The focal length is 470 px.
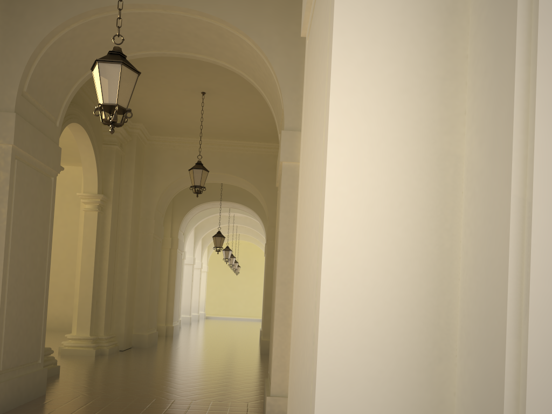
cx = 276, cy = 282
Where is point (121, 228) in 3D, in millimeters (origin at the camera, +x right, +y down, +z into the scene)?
(-4509, -1556, 13734)

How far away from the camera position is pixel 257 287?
136 feet

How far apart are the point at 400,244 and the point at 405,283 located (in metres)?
0.15

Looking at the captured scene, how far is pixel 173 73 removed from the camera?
10472 mm

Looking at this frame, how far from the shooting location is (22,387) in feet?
22.3

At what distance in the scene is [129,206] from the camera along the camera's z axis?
542 inches

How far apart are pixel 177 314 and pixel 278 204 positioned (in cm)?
1393

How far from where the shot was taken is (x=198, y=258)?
32094mm

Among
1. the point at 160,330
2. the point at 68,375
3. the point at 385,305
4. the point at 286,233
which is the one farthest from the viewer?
the point at 160,330

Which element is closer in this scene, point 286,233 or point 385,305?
point 385,305

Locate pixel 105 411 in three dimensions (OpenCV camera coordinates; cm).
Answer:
(-241, 183, 668)

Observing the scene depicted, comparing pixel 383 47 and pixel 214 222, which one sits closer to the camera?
pixel 383 47

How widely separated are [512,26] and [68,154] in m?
18.6

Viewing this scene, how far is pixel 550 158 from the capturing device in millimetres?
1486

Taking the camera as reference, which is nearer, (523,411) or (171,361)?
(523,411)

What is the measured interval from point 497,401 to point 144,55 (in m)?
7.98

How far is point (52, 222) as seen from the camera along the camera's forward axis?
7.59 meters

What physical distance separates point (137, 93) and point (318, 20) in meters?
10.4

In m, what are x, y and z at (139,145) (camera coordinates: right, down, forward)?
(-4.11, -4.12, 14.19)

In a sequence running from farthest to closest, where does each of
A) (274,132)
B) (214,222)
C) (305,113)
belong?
(214,222) > (274,132) > (305,113)

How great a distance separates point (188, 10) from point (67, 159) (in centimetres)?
1371

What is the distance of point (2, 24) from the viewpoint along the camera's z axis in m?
6.32

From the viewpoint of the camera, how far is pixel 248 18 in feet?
21.2
